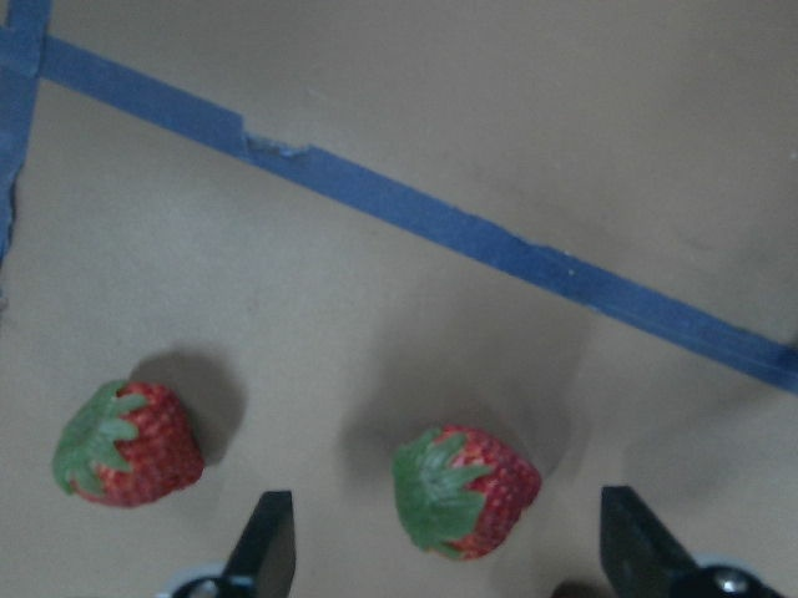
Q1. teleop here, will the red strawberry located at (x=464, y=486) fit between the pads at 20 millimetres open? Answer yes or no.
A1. No

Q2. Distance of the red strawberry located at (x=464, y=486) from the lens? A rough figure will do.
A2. 129 millimetres

